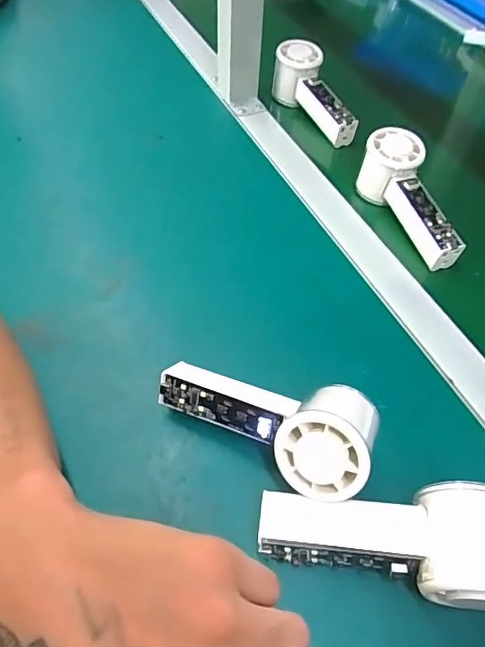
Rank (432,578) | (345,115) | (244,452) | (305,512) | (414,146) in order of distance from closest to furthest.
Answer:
(432,578)
(305,512)
(244,452)
(414,146)
(345,115)

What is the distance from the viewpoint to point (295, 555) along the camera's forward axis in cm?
29.0

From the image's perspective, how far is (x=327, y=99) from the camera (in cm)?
57.2

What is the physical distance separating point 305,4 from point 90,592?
0.978 metres

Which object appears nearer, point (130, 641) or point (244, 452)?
point (130, 641)

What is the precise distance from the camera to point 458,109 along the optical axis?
2.730 ft

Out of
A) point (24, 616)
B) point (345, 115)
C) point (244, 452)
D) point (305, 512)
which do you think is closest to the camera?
point (24, 616)

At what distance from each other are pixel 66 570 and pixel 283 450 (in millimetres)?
154

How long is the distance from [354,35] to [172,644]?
1179 mm

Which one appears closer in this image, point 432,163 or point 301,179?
point 301,179

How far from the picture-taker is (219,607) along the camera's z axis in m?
0.178

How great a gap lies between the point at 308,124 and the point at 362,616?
53.8 cm

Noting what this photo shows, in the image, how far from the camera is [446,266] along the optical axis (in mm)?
459

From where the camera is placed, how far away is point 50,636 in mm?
162

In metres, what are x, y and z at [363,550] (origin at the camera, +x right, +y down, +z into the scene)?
(0.070, 0.131, 0.277)

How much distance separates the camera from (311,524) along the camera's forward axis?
28.9 centimetres

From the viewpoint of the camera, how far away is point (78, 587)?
0.169m

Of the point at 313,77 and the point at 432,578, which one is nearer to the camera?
the point at 432,578

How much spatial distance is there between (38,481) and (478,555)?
0.229 m

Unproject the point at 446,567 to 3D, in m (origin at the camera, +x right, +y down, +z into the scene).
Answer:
(0.112, 0.134, 0.263)

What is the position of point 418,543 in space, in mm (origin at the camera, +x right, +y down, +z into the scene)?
(101, 126, 275)

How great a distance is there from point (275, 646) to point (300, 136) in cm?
57.1

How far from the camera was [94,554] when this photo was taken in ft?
0.573
